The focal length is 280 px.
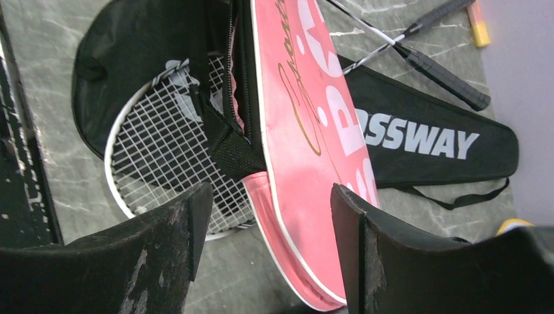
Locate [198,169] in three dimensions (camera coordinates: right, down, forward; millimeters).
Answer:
(-93, 15, 317)

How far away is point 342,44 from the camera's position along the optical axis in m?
0.418

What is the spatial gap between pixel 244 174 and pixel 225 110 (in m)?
0.039

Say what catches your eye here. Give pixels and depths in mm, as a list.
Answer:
- black racket cover [424,137]: 464 mm
- white-framed racket [163,151]: 305 mm

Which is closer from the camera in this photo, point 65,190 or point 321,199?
point 321,199

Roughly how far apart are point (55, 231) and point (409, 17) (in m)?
0.571

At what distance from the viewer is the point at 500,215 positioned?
1.734 ft

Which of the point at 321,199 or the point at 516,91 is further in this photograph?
the point at 516,91

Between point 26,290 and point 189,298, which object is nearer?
point 26,290

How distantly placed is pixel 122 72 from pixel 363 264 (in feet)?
0.973

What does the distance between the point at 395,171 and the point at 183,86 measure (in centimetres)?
32.2

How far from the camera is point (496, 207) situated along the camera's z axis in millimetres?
525

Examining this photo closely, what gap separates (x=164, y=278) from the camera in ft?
0.297

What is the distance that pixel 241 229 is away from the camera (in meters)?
0.329

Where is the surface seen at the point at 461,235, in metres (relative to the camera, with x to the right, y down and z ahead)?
(0.310, 0.137, 0.485)

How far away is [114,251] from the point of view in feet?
0.213

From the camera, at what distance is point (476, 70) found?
535 millimetres

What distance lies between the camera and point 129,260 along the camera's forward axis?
0.070 m
